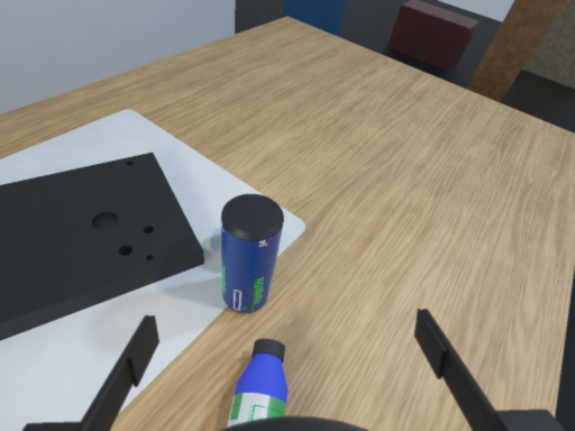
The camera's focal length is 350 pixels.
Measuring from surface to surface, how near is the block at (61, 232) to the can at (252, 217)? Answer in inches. 1.4
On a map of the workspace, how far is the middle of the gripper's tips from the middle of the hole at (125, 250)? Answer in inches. 8.7
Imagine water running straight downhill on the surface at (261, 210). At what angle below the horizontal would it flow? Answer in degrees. 0
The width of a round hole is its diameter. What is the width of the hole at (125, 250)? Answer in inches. 0.6
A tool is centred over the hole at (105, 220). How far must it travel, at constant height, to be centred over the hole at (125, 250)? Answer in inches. 2.0
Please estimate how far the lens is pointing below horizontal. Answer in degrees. 47
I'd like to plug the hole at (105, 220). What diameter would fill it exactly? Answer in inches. 1.1
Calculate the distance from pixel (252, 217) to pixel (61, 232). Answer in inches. 9.3
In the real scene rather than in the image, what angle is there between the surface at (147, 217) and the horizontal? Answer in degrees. 0
